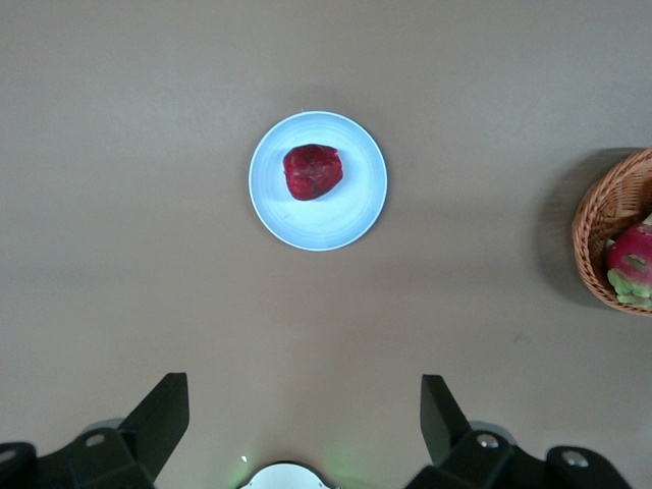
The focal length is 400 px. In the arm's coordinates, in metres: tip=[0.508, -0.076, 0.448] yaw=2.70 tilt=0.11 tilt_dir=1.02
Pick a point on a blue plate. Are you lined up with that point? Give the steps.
Blue plate: at (327, 223)
Going straight down, the gripper lands at: (325, 233)
Gap right in the picture ≈ 0.003 m
Gap up in the picture ≈ 0.015 m
Picture right, in the arm's axes = (cos(yaw), sin(yaw)) = (cos(2.70), sin(2.70)) = (-0.904, 0.427)
Picture up, in the arm's axes = (-sin(yaw), cos(yaw)) = (-0.427, -0.904)
Move = gap right · picture right + gap up · picture up = 0.003 · (-0.904, 0.427) + 0.015 · (-0.427, -0.904) = (-0.009, -0.012) m
New position = tip + move = (0.508, -0.076) + (-0.009, -0.012) = (0.499, -0.088) m
Distance to move = √((-0.009)² + (-0.012)²) = 0.015 m
Lined up (within 0.02 m)? 0.015 < 0.02, so yes
